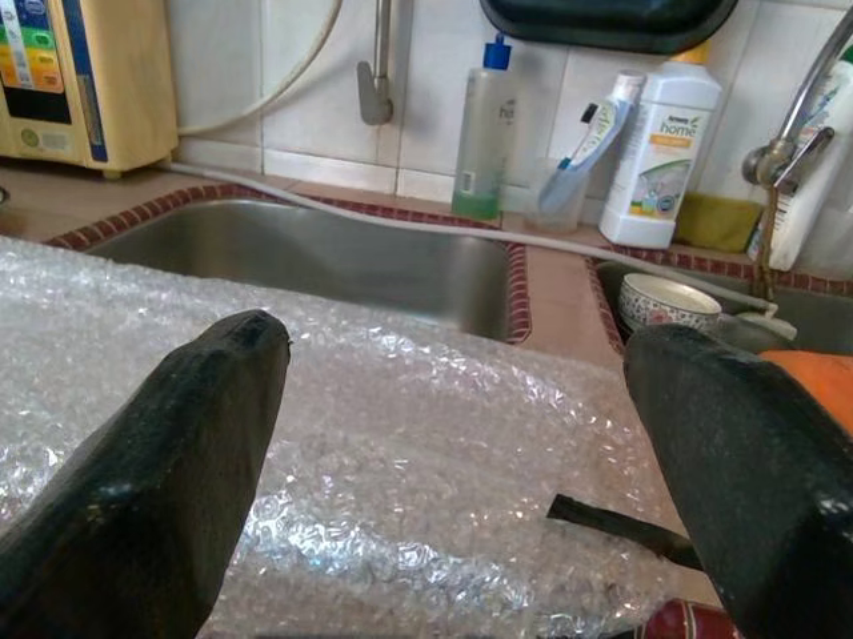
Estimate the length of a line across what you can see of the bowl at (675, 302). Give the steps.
True span ≈ 10.3 cm
Edge pixels: (619, 302), (716, 302)
Span in pixels = 716 − 619 = 97 px
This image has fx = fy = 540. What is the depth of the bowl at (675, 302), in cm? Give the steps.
Depth = focal length × true span ÷ span in pixels = 540 × 10.3 ÷ 97 = 57.3 cm
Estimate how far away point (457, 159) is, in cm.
66.5
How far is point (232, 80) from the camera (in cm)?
71.0
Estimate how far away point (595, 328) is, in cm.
43.5
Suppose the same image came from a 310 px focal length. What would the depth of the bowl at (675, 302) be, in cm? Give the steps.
Depth = focal length × true span ÷ span in pixels = 310 × 10.3 ÷ 97 = 32.9 cm
